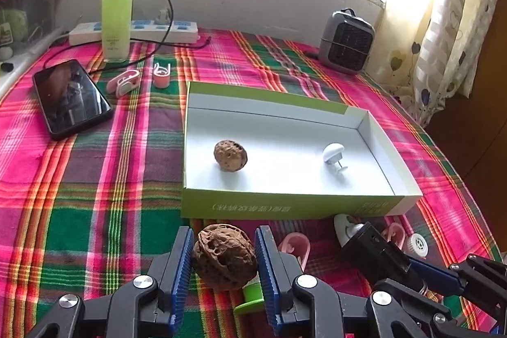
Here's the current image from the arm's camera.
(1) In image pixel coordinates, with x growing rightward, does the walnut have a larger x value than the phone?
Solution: yes
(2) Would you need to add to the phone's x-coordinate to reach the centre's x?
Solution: yes
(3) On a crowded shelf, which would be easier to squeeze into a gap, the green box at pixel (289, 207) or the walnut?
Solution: the walnut
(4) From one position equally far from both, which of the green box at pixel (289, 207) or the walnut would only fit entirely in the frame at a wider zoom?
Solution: the green box
